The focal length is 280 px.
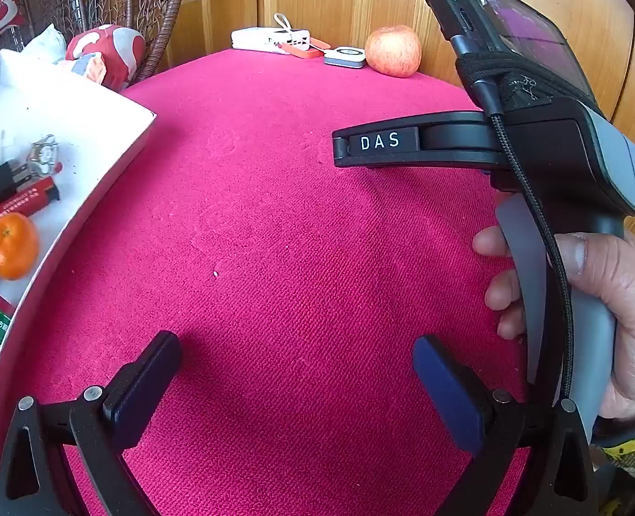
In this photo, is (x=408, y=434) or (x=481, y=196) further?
(x=481, y=196)

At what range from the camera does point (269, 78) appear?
29.8 cm

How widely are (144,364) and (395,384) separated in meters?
0.096

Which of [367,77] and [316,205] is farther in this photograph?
[367,77]

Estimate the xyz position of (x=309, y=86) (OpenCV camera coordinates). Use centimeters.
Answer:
(-0.6, -20.0, 28.2)

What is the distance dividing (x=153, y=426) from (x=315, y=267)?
0.105 metres

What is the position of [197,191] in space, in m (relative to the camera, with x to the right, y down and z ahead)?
(-0.076, -0.043, 0.164)

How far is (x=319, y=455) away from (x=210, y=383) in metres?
0.052

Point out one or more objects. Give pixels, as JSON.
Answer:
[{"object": "shallow white tray", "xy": [118, 153]}, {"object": "mandarin", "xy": [11, 245]}]

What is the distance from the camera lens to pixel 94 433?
0.132 ft

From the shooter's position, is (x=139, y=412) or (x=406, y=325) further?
(x=406, y=325)

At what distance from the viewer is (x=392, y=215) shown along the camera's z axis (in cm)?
16.1

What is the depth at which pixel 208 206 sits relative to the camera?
15.7 cm

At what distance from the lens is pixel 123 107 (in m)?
0.162

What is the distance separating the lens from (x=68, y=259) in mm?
125

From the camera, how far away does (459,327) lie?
0.120 metres

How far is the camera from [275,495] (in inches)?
2.93

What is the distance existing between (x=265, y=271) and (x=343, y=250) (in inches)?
1.61
